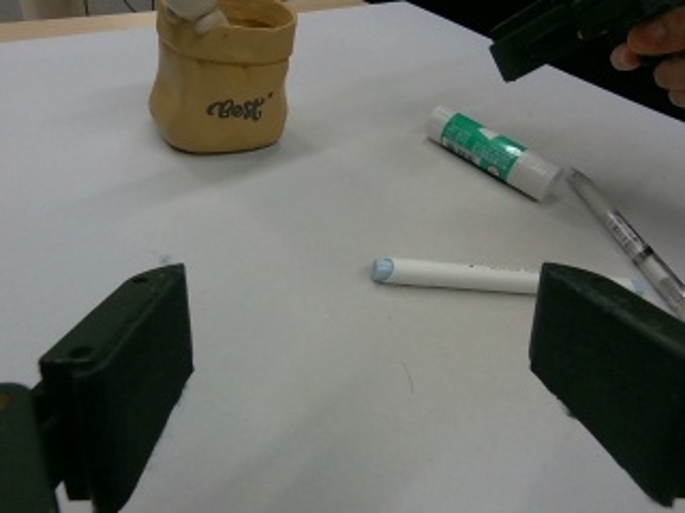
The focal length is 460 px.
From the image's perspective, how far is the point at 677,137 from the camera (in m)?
0.449

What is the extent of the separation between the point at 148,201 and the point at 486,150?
0.217 metres

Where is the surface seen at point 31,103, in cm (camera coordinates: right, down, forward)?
(-19.9, -9.8, 28.5)

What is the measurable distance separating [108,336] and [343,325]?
0.476 ft

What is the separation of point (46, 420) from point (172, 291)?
2.9 cm

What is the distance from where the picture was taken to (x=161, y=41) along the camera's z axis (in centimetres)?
24.6

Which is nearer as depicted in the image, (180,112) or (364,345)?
(364,345)

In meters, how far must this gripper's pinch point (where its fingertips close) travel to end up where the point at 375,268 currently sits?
0.112

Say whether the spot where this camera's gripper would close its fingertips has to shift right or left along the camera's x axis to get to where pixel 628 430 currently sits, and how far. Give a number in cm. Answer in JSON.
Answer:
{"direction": "right", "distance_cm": 4.1}

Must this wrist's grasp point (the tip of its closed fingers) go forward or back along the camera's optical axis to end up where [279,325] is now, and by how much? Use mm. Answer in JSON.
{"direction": "forward", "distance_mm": 85}

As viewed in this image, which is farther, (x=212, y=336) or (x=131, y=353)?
(x=212, y=336)

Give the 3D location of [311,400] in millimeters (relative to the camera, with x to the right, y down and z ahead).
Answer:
(-12, 55, 175)

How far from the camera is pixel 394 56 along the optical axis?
18.65 inches

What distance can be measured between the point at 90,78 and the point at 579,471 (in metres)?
0.372

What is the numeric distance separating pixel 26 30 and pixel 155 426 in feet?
1.566

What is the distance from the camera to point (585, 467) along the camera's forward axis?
0.179 metres

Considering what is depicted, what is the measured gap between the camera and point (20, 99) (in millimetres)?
286

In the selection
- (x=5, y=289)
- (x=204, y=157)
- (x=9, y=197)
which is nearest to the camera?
(x=5, y=289)

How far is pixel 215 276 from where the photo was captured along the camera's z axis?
21.1 centimetres

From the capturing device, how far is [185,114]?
0.839 feet

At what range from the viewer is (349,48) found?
0.467m

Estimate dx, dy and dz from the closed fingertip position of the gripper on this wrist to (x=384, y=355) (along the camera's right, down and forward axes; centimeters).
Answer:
(1.2, 3.6, 8.4)

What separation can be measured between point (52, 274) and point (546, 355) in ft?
0.631

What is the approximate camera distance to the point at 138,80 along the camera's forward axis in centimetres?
33.6

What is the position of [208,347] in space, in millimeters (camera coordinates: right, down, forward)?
(-53, 36, 182)

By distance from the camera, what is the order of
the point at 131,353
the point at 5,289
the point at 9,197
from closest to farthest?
the point at 131,353
the point at 5,289
the point at 9,197

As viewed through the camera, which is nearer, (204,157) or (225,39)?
(225,39)
